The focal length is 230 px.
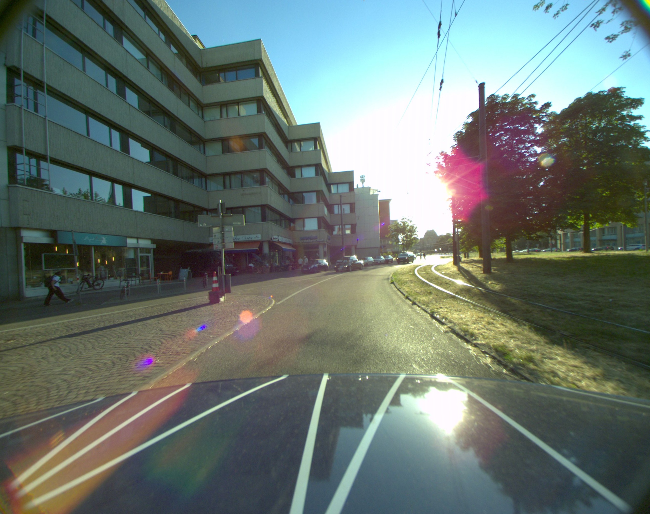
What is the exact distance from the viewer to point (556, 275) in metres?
10.6

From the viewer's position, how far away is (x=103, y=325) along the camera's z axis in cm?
656

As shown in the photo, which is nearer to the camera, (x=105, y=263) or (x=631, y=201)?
(x=105, y=263)

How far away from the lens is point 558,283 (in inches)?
347

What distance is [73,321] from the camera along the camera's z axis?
24.9 feet

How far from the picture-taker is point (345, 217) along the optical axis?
42422mm

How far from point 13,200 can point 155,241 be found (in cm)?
839

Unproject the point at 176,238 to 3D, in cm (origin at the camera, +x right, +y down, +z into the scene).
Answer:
(-1355, -188, 2066)

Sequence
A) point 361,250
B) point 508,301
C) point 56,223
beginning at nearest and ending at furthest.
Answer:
point 508,301
point 56,223
point 361,250

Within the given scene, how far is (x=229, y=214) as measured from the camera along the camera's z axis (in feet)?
97.5

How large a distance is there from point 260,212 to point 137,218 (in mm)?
11152

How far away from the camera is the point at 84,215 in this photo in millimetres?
13689

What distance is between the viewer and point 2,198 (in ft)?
35.6

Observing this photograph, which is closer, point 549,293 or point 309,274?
point 549,293

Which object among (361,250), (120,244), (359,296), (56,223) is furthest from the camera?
(361,250)

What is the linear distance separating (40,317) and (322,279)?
545 inches

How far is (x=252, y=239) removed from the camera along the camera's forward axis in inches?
971

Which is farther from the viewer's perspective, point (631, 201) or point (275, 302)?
point (631, 201)

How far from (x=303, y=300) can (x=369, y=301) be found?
8.39ft

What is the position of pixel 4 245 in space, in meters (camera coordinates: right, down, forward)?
(-15.28, -0.66, 10.83)

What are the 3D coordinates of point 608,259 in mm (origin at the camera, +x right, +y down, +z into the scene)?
(18601, 6, 15064)

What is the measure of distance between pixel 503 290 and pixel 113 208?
22837 mm

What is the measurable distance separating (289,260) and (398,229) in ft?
176
